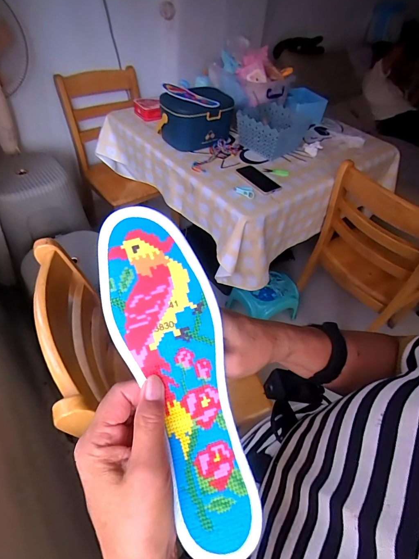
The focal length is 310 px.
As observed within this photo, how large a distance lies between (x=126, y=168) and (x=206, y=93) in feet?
1.770

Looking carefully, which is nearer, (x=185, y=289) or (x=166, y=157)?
(x=185, y=289)

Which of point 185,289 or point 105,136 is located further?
point 105,136

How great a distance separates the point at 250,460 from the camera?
14.78 inches

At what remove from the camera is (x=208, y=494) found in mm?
223

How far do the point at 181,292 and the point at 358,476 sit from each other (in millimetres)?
176

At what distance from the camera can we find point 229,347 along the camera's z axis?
0.813 ft

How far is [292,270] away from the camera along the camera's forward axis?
2.104 meters

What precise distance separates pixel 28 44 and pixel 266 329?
159.9 centimetres

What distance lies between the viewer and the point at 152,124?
1377 mm

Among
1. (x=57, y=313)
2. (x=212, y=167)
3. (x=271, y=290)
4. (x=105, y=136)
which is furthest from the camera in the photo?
(x=271, y=290)

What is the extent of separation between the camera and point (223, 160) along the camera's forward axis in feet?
3.956

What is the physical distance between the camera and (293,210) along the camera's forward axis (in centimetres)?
109.3

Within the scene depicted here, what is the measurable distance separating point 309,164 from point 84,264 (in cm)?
95.2

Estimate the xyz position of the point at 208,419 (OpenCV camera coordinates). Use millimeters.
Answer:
(-1, 103, 235)

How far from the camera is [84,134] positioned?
164.1cm

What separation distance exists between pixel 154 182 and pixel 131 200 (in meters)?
0.398

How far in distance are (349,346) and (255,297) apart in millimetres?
1214

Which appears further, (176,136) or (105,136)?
(105,136)

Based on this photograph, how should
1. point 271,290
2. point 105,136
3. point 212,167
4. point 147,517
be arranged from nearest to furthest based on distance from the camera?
point 147,517
point 212,167
point 105,136
point 271,290

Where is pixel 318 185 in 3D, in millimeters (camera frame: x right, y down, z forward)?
(399, -345, 1127)

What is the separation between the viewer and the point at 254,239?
3.296ft

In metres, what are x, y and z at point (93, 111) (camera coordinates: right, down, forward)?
(-0.613, -0.886, 1.591)
